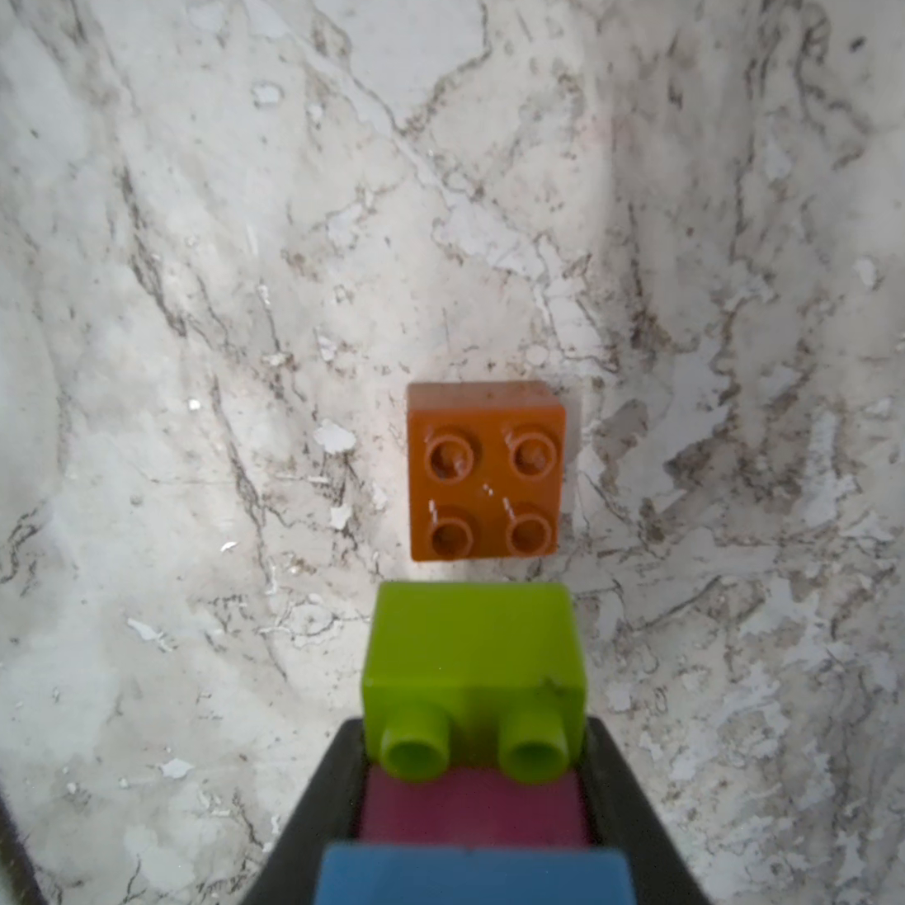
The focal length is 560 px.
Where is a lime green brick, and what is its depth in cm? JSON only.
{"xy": [472, 688], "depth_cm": 7.2}
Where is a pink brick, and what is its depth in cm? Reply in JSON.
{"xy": [472, 808], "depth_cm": 7.1}
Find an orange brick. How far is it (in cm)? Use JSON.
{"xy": [488, 427], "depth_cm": 10.8}
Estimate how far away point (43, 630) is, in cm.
13.6
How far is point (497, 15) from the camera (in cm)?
10.4
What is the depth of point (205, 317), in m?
0.116
